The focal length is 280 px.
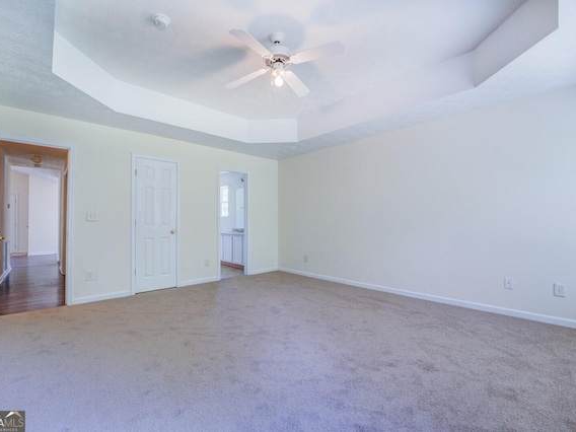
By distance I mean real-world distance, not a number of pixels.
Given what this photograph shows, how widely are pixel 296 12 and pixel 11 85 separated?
2.87 metres

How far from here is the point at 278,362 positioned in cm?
218

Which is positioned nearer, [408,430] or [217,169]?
[408,430]

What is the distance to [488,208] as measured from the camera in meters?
3.43

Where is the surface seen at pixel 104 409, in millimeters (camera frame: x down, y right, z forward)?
(1128, -1069, 1626)

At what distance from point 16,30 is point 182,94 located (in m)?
1.92

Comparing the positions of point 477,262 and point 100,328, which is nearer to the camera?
point 100,328

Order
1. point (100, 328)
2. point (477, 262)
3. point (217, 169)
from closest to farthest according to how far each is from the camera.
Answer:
point (100, 328) < point (477, 262) < point (217, 169)

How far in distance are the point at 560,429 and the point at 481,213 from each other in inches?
97.4

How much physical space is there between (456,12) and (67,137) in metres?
4.54

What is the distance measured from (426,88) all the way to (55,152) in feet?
18.4

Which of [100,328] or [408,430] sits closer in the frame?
[408,430]

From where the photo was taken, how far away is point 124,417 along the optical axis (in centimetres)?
156

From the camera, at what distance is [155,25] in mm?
2398

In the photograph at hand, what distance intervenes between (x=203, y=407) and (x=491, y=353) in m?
2.31

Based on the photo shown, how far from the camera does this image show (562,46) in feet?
7.34

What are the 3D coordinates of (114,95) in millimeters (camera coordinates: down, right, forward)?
(-1447, -2094, 3352)

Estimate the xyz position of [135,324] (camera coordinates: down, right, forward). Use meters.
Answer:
(1.15, -1.63, 2.97)

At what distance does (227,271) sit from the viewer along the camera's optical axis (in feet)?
20.4

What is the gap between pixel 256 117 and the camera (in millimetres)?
4645

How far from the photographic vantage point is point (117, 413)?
1595mm

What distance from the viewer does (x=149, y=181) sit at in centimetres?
437

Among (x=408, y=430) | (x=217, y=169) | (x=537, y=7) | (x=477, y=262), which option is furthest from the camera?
(x=217, y=169)
